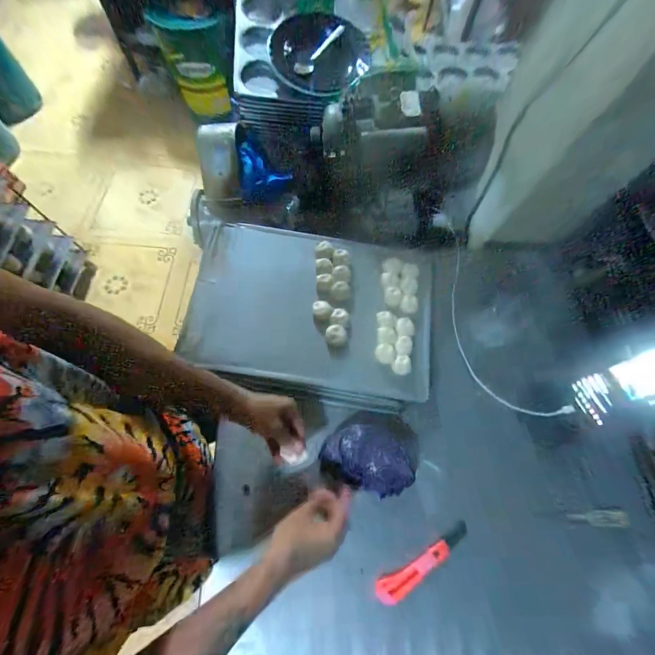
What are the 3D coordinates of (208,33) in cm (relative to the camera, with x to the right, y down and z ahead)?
(-50.7, -124.9, 128.1)

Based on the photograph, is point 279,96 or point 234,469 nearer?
point 234,469

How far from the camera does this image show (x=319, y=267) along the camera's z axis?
0.64 meters

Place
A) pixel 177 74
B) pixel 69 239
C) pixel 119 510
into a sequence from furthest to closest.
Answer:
pixel 177 74 → pixel 69 239 → pixel 119 510

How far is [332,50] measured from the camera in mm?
704

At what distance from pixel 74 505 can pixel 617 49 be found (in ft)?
2.90

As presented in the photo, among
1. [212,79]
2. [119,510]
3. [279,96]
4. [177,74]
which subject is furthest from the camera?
[177,74]

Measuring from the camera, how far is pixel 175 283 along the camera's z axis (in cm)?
153.5

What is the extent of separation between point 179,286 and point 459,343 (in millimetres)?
1391

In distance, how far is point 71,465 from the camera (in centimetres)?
23.6

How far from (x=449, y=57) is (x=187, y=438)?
1404 mm

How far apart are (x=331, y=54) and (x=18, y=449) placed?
0.91m

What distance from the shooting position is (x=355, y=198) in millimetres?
807

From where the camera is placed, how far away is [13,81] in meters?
1.57

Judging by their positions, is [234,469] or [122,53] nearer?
[234,469]

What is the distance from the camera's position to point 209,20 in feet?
3.90

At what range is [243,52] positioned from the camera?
745mm

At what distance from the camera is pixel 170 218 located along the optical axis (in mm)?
1649

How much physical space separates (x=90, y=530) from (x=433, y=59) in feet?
4.69

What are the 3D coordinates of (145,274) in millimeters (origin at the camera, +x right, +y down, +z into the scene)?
(-930, -272, 1535)

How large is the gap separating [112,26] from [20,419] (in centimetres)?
267.0

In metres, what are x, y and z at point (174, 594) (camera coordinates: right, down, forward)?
(-0.209, 0.365, 0.411)

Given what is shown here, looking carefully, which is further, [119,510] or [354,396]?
[354,396]
